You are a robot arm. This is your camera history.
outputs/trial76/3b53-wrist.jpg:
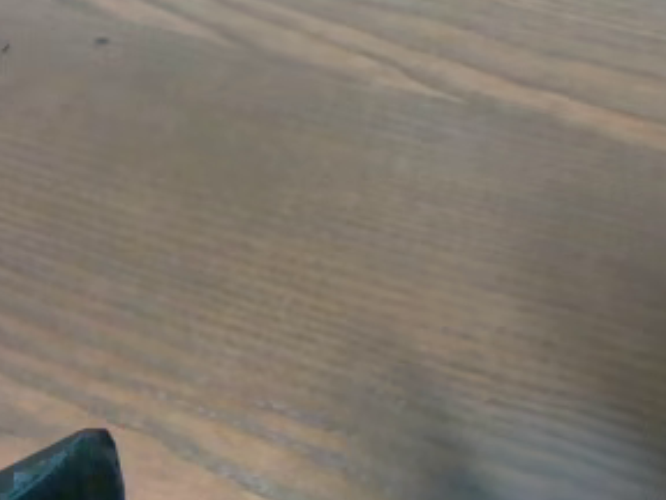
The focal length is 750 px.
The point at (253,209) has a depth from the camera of 28.6 cm.
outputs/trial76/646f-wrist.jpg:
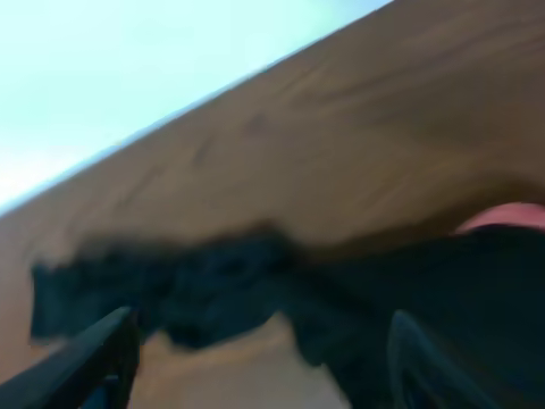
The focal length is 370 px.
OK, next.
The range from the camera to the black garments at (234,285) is 41.4 cm.
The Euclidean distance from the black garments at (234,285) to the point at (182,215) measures 12.9 cm.
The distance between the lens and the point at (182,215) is 48.3 cm.
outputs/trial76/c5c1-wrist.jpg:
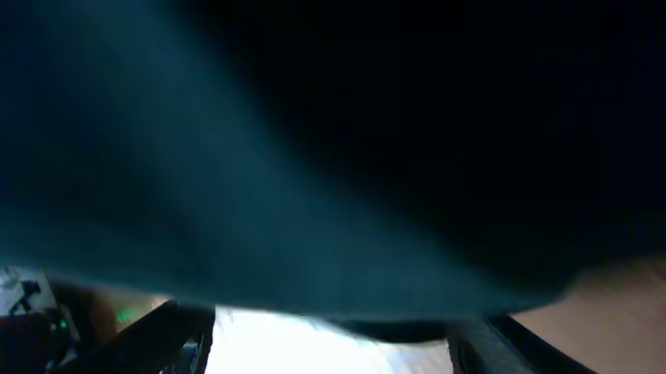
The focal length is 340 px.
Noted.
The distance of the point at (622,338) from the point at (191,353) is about 26.0 cm.
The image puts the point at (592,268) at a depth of 22.6 cm.
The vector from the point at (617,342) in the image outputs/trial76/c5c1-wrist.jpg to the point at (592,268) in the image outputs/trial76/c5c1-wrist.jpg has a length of 4.6 cm.
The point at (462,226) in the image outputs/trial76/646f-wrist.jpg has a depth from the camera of 35.6 cm.
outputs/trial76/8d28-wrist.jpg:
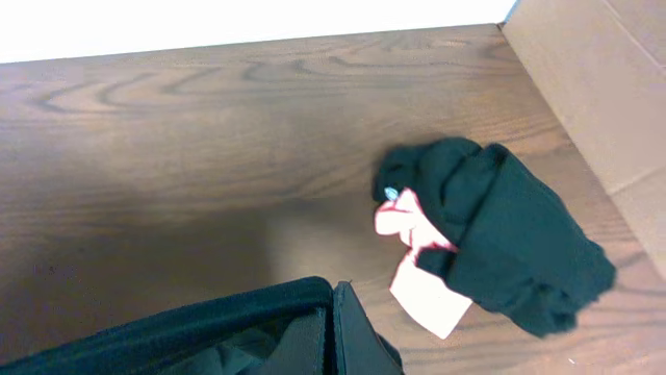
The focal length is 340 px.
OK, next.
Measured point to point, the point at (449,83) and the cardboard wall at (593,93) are 23.2 cm apart.
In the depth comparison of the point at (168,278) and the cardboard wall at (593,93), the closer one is the point at (168,278).
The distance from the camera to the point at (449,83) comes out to 64.1 cm.
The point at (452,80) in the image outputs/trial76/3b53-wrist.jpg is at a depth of 32.3 cm.
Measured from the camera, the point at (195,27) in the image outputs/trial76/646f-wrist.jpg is 42.8 cm away.
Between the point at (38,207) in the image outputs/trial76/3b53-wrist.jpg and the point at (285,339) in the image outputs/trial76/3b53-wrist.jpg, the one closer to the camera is the point at (285,339) in the image outputs/trial76/3b53-wrist.jpg.
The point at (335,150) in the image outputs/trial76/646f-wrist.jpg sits 43.0 cm from the camera.
